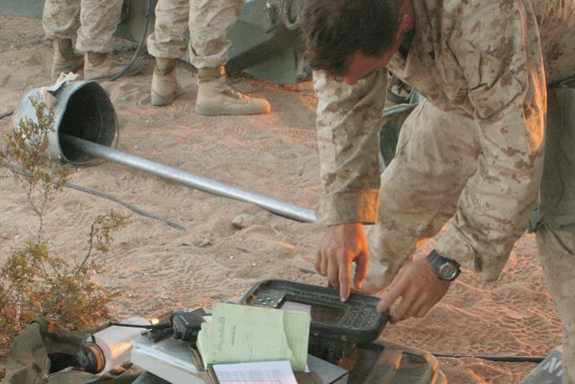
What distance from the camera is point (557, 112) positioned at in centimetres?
252

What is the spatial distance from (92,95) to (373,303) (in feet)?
9.99

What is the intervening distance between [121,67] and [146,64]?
0.90ft

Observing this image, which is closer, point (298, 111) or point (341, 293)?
point (341, 293)

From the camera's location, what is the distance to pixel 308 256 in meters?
4.17

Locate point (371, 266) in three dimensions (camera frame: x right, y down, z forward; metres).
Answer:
(0.30, 0.27, 3.31)

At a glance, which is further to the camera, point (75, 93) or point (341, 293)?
point (75, 93)

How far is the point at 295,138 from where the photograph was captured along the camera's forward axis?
18.6ft

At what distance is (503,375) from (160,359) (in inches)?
63.5

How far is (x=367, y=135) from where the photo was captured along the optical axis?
9.23ft

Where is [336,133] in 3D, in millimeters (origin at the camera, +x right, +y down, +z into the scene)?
(149, -177, 2807)

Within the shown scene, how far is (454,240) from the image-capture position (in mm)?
2401

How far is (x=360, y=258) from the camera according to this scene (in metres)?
2.85

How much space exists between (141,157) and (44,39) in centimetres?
278

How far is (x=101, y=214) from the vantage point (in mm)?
4492

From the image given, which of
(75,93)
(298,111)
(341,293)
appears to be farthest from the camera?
(298,111)

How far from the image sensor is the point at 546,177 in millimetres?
2543

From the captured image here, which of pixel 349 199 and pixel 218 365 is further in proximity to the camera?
pixel 349 199

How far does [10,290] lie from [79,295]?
23 cm

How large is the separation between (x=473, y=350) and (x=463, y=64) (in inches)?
65.0

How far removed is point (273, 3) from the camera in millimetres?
5849

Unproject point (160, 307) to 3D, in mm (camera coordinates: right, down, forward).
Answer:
(-502, 459, 3667)

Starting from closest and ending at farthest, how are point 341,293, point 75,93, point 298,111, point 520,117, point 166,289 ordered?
1. point 520,117
2. point 341,293
3. point 166,289
4. point 75,93
5. point 298,111
